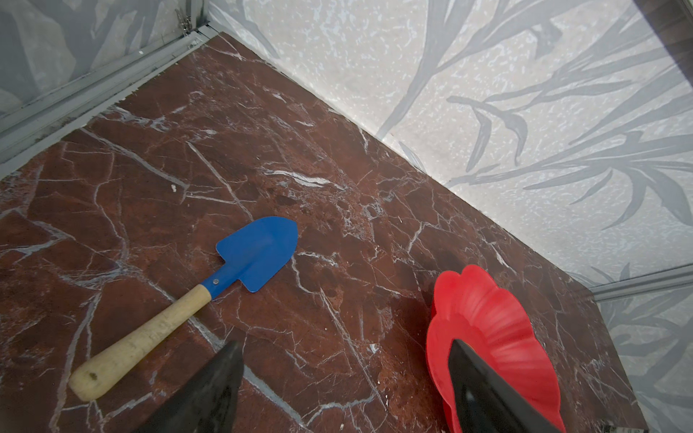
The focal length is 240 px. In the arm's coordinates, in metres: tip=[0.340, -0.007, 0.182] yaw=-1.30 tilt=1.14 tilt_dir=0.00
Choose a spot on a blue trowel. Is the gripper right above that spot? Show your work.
Blue trowel: pixel (258, 248)
Spot straight below the gripper: (245, 378)
Gap right in the picture ≈ -0.012 m (measured in the arm's xy plane; from this camera angle, the point appears right of the landing spot)
Gap up in the picture ≈ 0.113 m
Picture right, in the arm's axes = (cos(yaw), sin(yaw)) = (cos(-1.30), sin(-1.30)) = (0.267, -0.964)
Picture up, in the arm's axes = (-sin(yaw), cos(yaw)) = (0.964, 0.267)
Move = gap right × picture right + gap up × picture up = -0.012 × (0.267, -0.964) + 0.113 × (0.964, 0.267) = (0.106, 0.042) m
Goal = tip + move = (0.340, -0.007) + (0.106, 0.042) = (0.446, 0.035) m
Distance to move = √(0.106² + 0.042²) = 0.114 m
Lined up (within 0.02 m)? 0.114 ≥ 0.02, so no
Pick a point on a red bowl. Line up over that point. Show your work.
Red bowl: pixel (477, 313)
Spot straight below the gripper: (245, 378)
Gap right in the picture ≈ 0.341 m
Gap up in the picture ≈ 0.085 m
Picture right, in the arm's axes = (cos(yaw), sin(yaw)) = (cos(-1.30), sin(-1.30)) = (0.267, -0.964)
Picture up, in the arm's axes = (-sin(yaw), cos(yaw)) = (0.964, 0.267)
Move = gap right × picture right + gap up × picture up = 0.341 × (0.267, -0.964) + 0.085 × (0.964, 0.267) = (0.173, -0.306) m
Goal = tip + move = (0.340, -0.007) + (0.173, -0.306) = (0.513, -0.313) m
Distance to move = √(0.173² + (-0.306)²) = 0.352 m
Lined up to begin with (within 0.02 m)? 0.352 ≥ 0.02, so no
